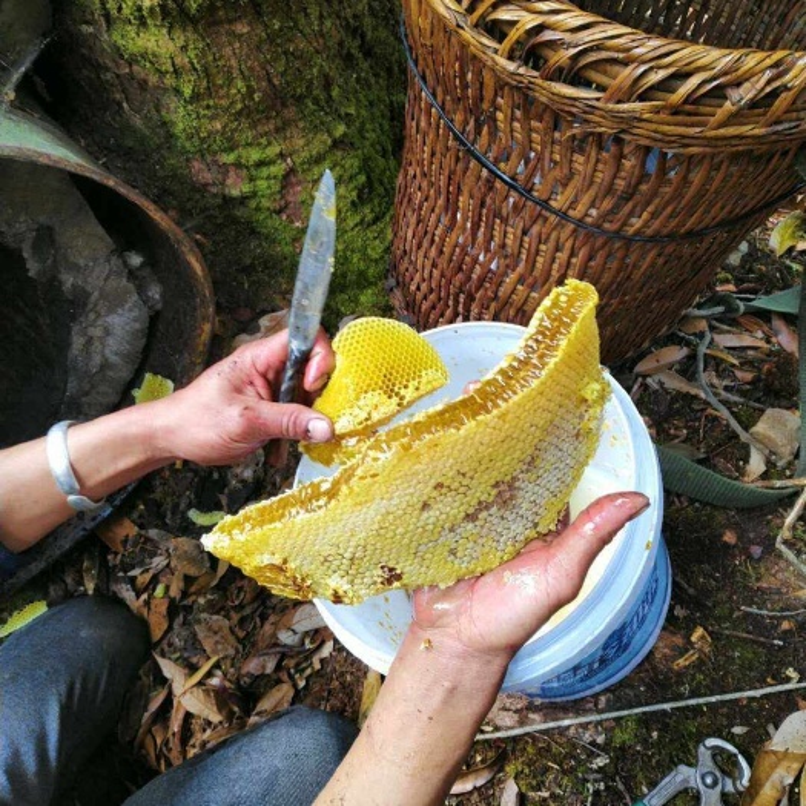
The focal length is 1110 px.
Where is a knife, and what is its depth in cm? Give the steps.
Position in the image: (310, 284)
Edges: (289, 401), (332, 174)
Apparent span = √((332 − 289)² + (401 − 174)²) = 231 px
Real span ≈ 16.1 cm
Distance = focal length × real span ÷ apparent span = 1110 × 16.1 ÷ 231 = 77.4 cm
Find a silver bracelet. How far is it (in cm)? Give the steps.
Position in the image: (66, 469)
Edges: (51, 427), (83, 512)
Apparent span = √((83 − 51)² + (512 − 427)²) = 91 px
Real span ≈ 7.5 cm
Distance = focal length × real span ÷ apparent span = 1110 × 7.5 ÷ 91 = 91.5 cm
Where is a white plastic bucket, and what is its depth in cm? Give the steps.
Position in the image: (610, 581)
Edges: (484, 323), (588, 694)
Apparent span = √((588 − 484)² + (694 − 323)²) = 385 px
Real span ≈ 31.4 cm
Distance = focal length × real span ÷ apparent span = 1110 × 31.4 ÷ 385 = 90.5 cm
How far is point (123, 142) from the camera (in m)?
1.037
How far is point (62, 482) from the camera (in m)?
0.931
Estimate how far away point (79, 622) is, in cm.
106.9
